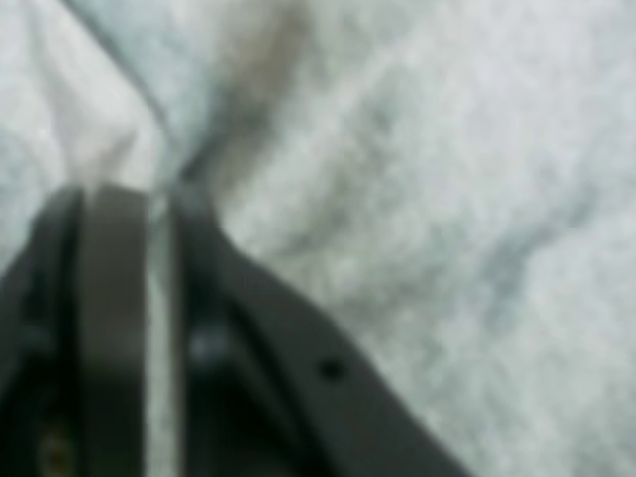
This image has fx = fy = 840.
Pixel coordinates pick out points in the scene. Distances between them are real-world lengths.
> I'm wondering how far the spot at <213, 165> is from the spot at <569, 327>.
About 8.6 centimetres.
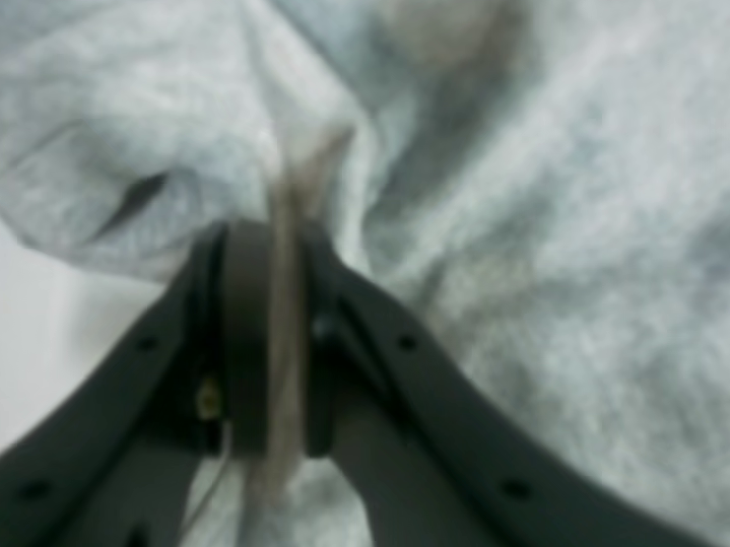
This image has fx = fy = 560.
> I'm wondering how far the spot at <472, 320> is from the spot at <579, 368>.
About 2.5 centimetres.
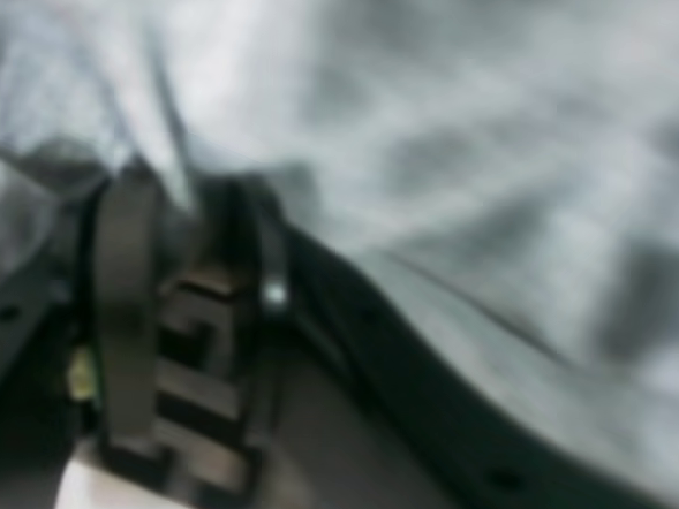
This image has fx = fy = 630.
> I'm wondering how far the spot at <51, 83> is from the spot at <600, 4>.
About 8.9 centimetres.
